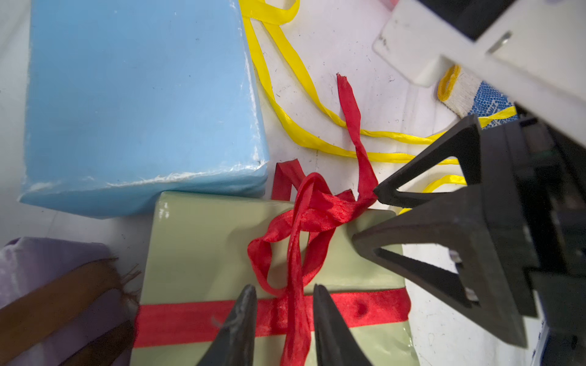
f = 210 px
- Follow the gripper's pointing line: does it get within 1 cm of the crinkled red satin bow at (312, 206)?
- No.
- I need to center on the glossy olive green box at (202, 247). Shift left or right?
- The glossy olive green box at (202, 247)? left.
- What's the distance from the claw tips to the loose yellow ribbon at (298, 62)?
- My estimate: 23.1 cm.
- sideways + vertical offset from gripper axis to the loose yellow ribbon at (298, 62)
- The in-plane displacement from the gripper axis to the loose yellow ribbon at (298, 62) amounts to 1.2 cm to the right and 9.4 cm up.
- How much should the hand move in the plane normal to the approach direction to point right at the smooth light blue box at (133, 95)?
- It's 9.4 cm to the left and 7.5 cm up.
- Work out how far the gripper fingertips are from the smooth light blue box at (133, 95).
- roughly 14.0 cm
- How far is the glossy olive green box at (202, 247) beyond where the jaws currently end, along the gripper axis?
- I'd say 3.4 cm.
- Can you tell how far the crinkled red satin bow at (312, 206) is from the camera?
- Around 13.5 cm.
